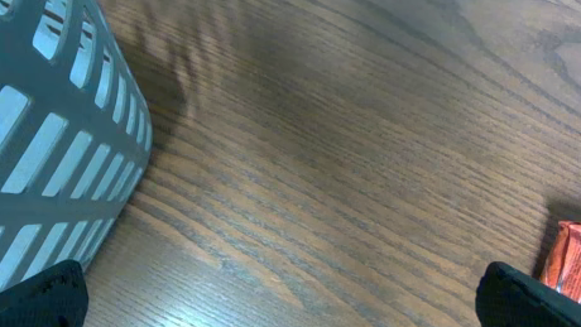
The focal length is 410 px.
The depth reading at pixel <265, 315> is 26.6 cm.
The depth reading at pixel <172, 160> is 27.4 cm.
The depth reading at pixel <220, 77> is 28.5 cm.
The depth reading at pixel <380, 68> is 29.7 cm.
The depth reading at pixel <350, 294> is 27.2 cm.
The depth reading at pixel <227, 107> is 28.2 cm.
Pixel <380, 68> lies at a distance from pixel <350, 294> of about 15.8 cm.
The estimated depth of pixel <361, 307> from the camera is 27.2 cm.
